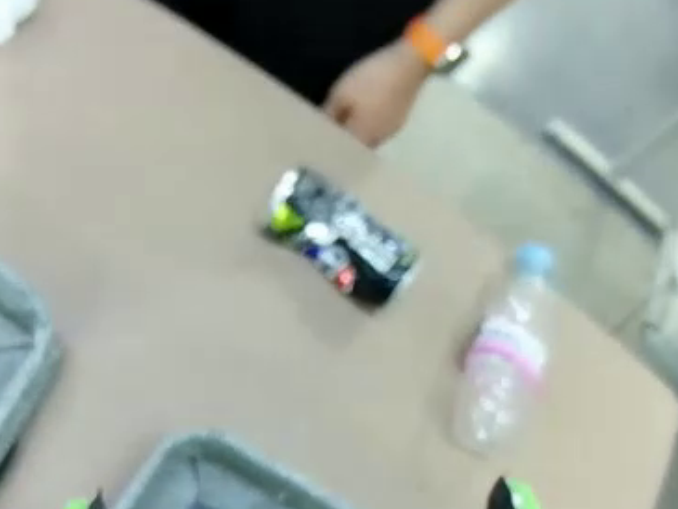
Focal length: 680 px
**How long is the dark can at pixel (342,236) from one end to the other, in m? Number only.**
0.110

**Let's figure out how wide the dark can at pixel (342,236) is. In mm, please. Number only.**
55

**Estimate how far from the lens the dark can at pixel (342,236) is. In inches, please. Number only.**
18.3

